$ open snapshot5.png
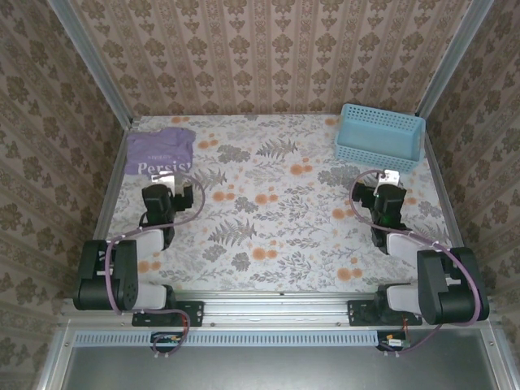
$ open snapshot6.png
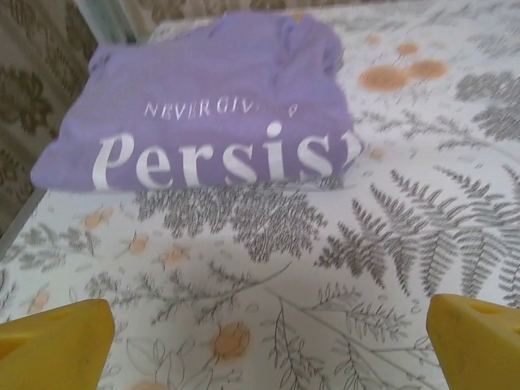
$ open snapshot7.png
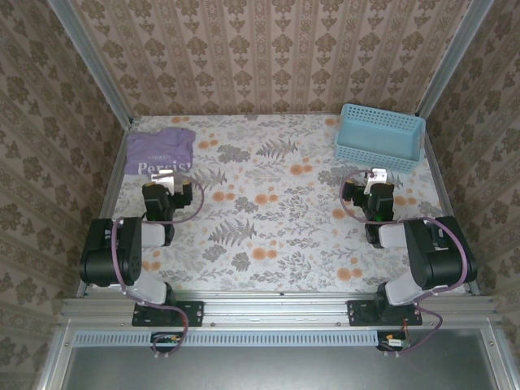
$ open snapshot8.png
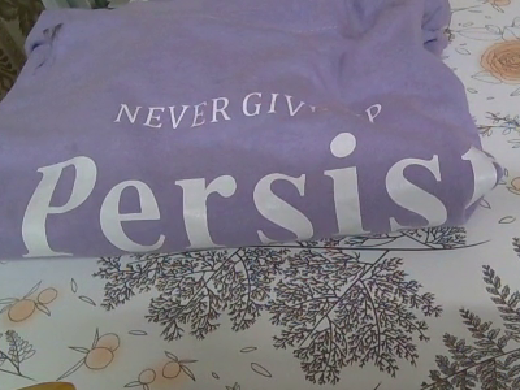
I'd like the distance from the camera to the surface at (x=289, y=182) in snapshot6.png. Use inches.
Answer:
9.0
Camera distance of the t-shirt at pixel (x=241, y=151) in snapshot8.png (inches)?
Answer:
7.9
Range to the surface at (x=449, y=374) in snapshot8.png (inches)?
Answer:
6.2
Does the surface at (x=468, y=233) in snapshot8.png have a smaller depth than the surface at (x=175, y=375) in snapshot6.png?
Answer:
no
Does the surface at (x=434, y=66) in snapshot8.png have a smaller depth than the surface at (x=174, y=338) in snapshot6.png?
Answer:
no
